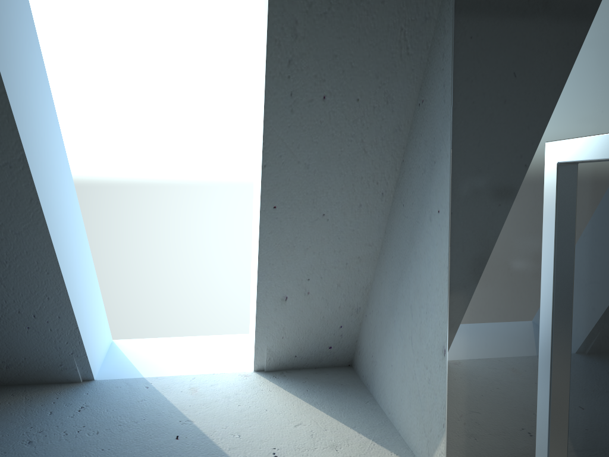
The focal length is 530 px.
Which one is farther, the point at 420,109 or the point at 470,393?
the point at 420,109

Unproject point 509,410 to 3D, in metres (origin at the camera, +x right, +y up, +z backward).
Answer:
(0.41, -0.36, -1.05)

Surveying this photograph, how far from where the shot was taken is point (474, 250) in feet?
3.89

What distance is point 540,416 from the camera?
2.38 ft

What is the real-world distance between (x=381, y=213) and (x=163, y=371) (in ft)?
3.97

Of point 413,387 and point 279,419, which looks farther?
point 279,419

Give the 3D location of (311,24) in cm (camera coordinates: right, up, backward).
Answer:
(2, 52, -134)

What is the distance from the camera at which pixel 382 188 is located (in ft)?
5.64

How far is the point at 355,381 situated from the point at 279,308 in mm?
464

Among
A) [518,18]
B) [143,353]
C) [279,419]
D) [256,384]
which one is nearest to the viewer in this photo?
[518,18]

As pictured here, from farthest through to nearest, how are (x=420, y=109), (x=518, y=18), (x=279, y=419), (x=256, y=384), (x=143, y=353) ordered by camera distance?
1. (x=143, y=353)
2. (x=256, y=384)
3. (x=279, y=419)
4. (x=420, y=109)
5. (x=518, y=18)

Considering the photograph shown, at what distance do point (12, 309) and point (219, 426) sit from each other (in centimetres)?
85

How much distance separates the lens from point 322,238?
183cm

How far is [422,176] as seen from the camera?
4.87 feet

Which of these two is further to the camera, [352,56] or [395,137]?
[395,137]

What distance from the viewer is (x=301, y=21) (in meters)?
1.33

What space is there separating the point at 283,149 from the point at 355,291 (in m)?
0.72

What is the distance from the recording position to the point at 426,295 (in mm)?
1470

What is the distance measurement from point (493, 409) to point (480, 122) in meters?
0.61

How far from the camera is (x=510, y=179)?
1.03 meters

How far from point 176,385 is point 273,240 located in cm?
80

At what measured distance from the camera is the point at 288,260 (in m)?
1.88

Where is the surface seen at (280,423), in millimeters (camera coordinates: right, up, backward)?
(-82, -664, -1793)
